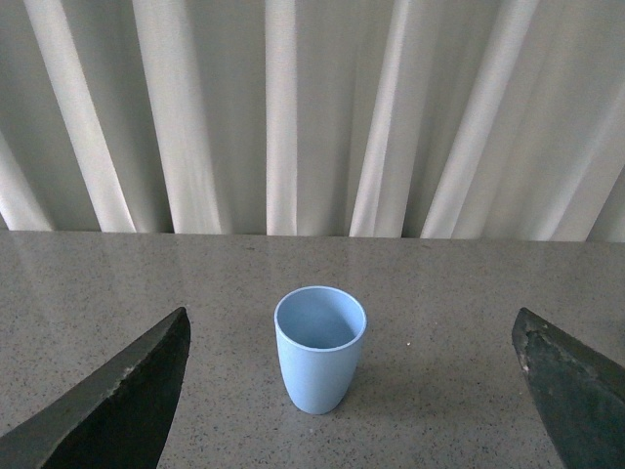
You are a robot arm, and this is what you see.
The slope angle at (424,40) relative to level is 85°.
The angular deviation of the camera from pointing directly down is 59°.
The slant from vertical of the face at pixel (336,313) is 5°.
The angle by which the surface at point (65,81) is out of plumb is 4°.
